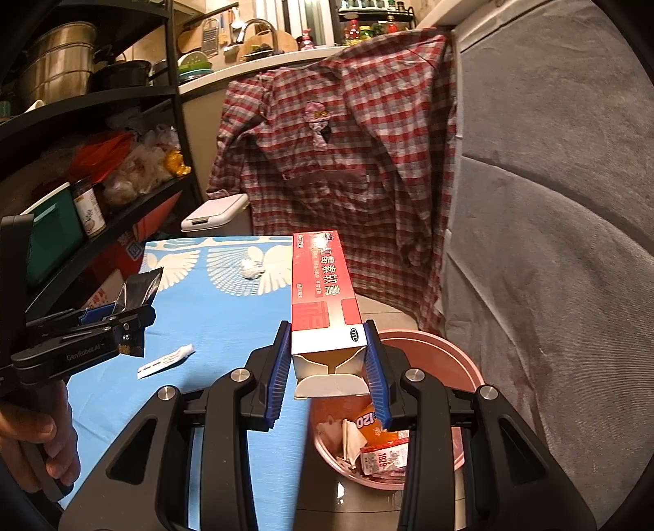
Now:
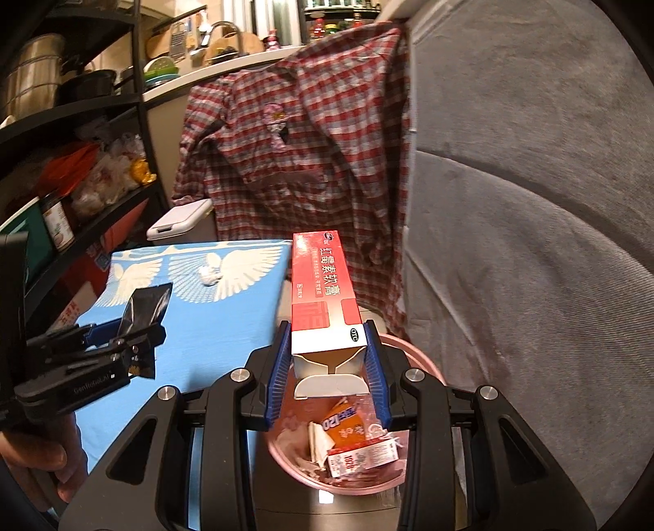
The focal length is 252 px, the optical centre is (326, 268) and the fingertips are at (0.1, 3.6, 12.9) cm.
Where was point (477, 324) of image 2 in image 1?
[520, 325]
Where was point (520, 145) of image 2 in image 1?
[570, 161]
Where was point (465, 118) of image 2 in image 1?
[515, 130]
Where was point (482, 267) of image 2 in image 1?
[529, 270]
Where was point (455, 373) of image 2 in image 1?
[494, 373]
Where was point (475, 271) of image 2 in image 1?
[521, 274]
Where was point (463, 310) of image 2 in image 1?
[507, 311]
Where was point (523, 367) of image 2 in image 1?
[564, 363]
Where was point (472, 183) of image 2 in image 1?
[522, 192]
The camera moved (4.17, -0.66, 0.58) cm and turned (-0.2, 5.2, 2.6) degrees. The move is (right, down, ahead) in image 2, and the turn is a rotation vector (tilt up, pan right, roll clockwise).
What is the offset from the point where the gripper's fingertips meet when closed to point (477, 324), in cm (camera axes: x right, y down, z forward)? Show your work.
In image 1: (520, 325)
Lens distortion: too large to triangulate
Depth ≈ 24.0 cm
Right of the camera ≈ 16.8 cm
Down from the camera ≈ 6.3 cm
From the fingertips = (right, down, depth) − fingertips = (16.8, 6.3, 24.0) − (0.1, 3.6, 12.9) = (16.7, 2.7, 11.1) cm
Between the fingers? no
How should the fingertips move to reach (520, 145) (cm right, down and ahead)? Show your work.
In image 1: (570, 161)
Lens distortion: too large to triangulate
Depth ≈ 13.5 cm
Right of the camera ≈ 15.2 cm
Down from the camera ≈ -9.6 cm
From the fingertips = (right, down, depth) − fingertips = (15.2, -9.6, 13.5) − (0.1, 3.6, 12.9) = (15.1, -13.2, 0.6) cm
Between the fingers? no
